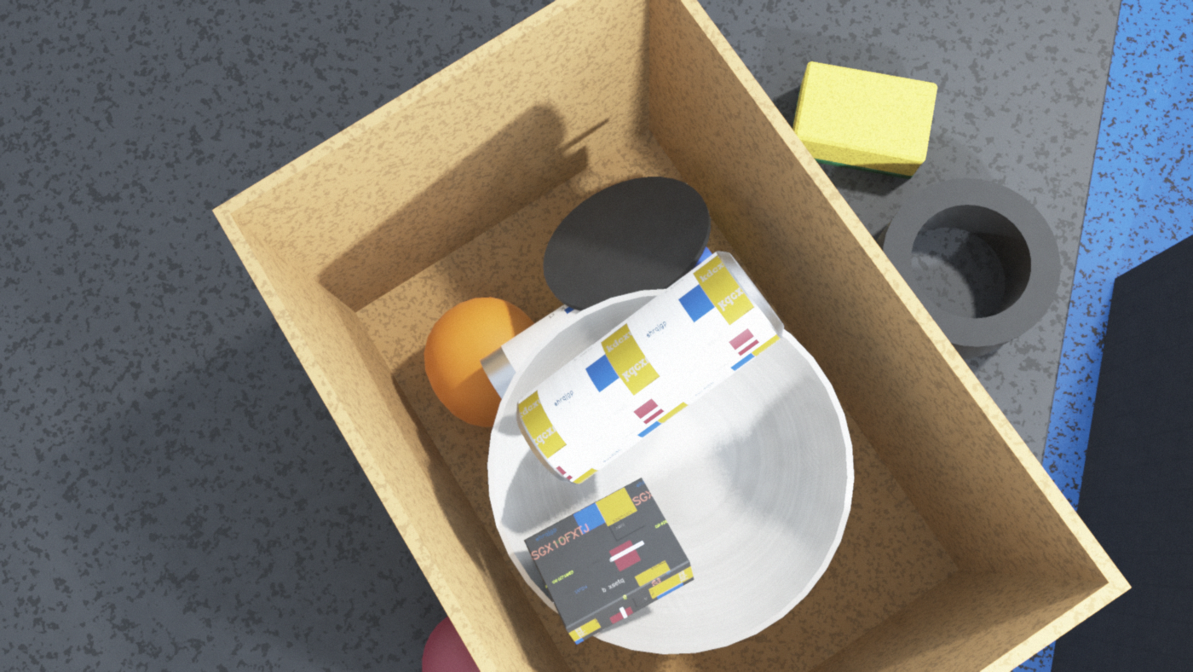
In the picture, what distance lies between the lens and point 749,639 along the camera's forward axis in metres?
0.648

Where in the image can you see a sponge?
(864,119)

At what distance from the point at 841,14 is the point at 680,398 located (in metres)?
0.392

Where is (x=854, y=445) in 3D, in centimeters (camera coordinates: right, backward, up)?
(17.2, -67.0, -7.3)

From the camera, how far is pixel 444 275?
2.324ft

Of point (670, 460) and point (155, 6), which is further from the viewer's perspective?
point (155, 6)

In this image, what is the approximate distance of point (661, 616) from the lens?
54.6 centimetres

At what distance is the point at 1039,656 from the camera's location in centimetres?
142.7

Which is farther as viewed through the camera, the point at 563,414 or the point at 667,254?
the point at 667,254

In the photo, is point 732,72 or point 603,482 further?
point 603,482

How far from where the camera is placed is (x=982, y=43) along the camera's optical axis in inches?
28.60

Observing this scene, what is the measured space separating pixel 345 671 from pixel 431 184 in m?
0.324

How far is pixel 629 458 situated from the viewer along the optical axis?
581 millimetres

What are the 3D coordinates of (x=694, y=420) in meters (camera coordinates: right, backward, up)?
(0.057, -0.579, -0.049)

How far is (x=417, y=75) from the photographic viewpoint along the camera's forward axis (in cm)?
74.4

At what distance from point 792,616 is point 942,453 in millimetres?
171

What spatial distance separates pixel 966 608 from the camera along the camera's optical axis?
0.547 metres

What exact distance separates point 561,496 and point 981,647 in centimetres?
23.1
